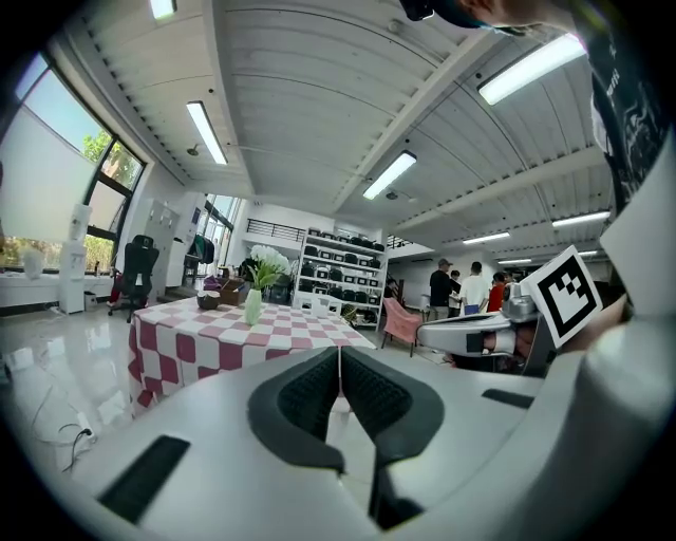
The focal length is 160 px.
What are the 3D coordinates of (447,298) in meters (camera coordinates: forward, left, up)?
(2.587, -2.013, -0.523)

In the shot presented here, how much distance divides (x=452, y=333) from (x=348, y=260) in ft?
11.158

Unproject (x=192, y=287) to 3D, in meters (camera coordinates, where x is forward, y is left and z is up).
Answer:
(3.393, 3.879, -0.475)

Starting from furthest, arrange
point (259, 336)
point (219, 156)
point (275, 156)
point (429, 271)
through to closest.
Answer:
point (429, 271) → point (275, 156) → point (219, 156) → point (259, 336)

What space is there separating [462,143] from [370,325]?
12.715 feet

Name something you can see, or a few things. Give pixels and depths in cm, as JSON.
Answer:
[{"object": "vase", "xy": [251, 308], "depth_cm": 50.4}]

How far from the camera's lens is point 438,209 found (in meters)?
2.968

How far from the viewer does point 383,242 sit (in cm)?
419.4

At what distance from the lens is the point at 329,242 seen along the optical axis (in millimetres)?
3431

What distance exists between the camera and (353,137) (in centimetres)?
178.2

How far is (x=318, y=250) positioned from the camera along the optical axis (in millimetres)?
3306

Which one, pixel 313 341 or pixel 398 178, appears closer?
pixel 313 341

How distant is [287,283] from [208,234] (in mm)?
3543

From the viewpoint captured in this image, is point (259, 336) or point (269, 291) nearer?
point (259, 336)

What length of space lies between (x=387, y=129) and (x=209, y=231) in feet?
19.234

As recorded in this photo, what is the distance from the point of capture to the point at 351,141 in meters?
1.843

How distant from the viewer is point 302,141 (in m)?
1.923

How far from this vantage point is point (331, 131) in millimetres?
1718
